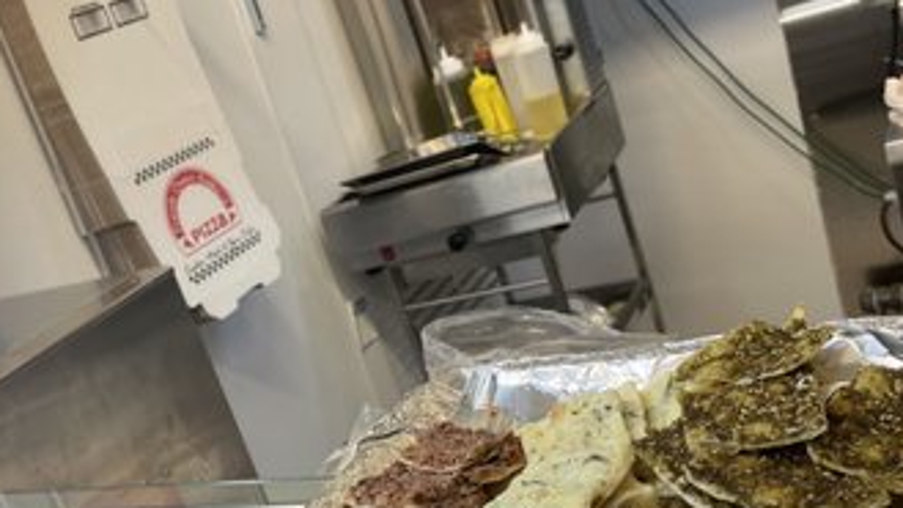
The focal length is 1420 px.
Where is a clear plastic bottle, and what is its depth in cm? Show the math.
Pixel: (531, 83)
Edge pixels: (514, 34), (550, 138)
Size in pixels = sqrt((550 - 514)^2 + (138 - 34)^2) = 110 px
True size: about 17.2 cm
Depth = focal length * true size / size in pixels = 1420 * 17.2 / 110 = 222.0 cm
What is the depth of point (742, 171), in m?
2.537
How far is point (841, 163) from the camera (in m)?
2.341
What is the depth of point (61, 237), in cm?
181.4
